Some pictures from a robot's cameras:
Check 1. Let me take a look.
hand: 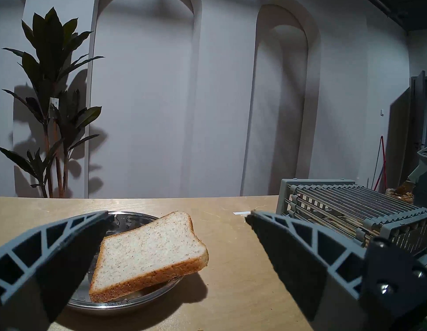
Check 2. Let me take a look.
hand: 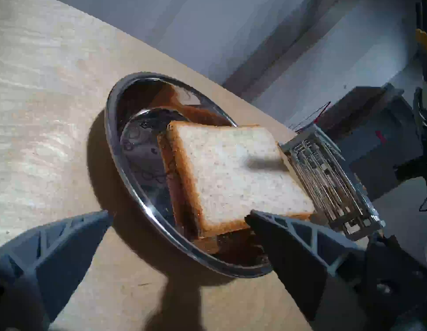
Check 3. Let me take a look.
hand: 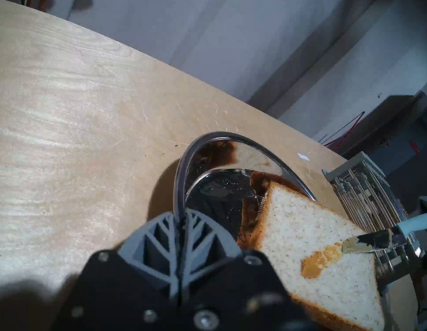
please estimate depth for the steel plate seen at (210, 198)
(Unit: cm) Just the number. 17.1
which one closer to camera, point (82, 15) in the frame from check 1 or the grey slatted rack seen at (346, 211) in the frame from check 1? grey slatted rack seen at (346, 211) in the frame from check 1
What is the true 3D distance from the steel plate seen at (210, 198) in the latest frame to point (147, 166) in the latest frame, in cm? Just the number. 5.6
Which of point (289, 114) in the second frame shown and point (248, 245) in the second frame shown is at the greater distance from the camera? point (289, 114) in the second frame shown
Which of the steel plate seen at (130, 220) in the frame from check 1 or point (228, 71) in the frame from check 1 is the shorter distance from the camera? steel plate seen at (130, 220) in the frame from check 1
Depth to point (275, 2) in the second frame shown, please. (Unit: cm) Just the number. 164.1
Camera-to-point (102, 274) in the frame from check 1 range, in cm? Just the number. 21.8
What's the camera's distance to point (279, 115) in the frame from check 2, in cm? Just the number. 279.7
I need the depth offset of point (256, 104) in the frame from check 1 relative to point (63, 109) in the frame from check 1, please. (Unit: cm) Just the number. 90.0
